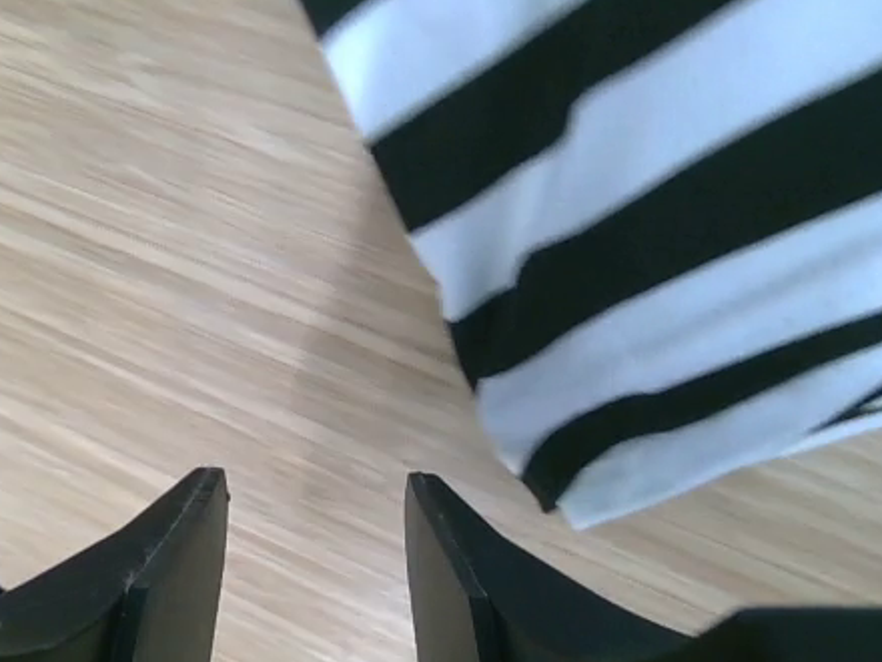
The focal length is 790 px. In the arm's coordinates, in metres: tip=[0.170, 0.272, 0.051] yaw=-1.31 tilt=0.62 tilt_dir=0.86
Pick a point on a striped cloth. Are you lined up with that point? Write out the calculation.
Striped cloth: at (664, 135)
Where the gripper would land if lowered vertically: (375, 416)
Gap right in the picture ≈ 0.053 m
Gap up in the picture ≈ 0.063 m
Picture right, in the arm's axes = (cos(yaw), sin(yaw)) = (cos(-1.31), sin(-1.31)) = (0.258, -0.966)
Picture up, in the arm's axes = (-sin(yaw), cos(yaw)) = (0.966, 0.258)
Move = gap right × picture right + gap up × picture up = 0.053 × (0.258, -0.966) + 0.063 × (0.966, 0.258) = (0.075, -0.035) m
Target = tip + move = (0.170, 0.272) + (0.075, -0.035) = (0.245, 0.237) m
Length of the move = √(0.075² + (-0.035)²) = 0.083 m
Lined up (within 0.02 m)? 0.083 ≥ 0.02, so no
